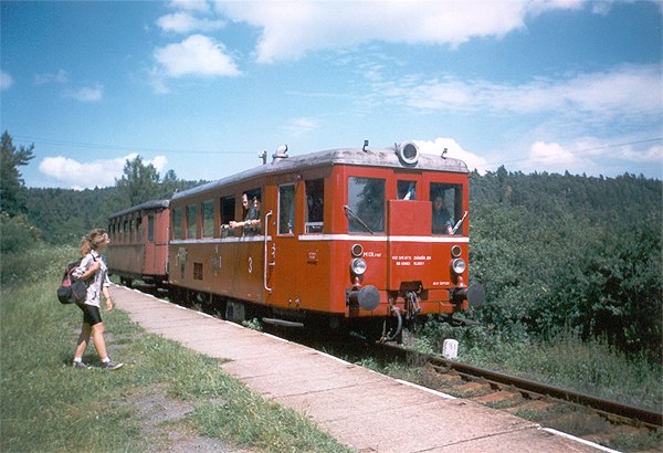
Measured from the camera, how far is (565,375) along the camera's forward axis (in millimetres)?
8359

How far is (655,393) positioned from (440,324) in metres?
4.69

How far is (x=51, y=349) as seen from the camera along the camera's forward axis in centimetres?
799

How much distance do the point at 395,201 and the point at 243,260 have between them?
3.55 metres

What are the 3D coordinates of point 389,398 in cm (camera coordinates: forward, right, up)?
(579, 59, -175)

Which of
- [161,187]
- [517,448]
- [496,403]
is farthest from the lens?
[161,187]

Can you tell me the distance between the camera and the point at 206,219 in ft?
42.5

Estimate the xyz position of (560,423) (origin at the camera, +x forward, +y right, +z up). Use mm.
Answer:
(5520, 2229, -1917)

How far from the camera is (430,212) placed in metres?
8.52

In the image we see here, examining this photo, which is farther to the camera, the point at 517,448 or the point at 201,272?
the point at 201,272

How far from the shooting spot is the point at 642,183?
69.0 feet

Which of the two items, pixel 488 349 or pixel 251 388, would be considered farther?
pixel 488 349

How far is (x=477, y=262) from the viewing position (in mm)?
12367

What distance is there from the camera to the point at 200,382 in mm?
6035

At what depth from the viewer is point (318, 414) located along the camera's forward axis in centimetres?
530

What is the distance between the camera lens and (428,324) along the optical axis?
11.8 m

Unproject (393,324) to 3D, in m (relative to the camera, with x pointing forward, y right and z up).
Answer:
(8.93, 0.98, -1.54)

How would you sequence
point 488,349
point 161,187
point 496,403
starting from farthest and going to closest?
1. point 161,187
2. point 488,349
3. point 496,403

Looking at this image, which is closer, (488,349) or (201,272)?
(488,349)

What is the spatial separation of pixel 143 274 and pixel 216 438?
15.9m

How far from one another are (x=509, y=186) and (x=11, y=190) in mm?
47350

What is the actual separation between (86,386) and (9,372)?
131 cm

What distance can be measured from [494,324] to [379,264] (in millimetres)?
4384
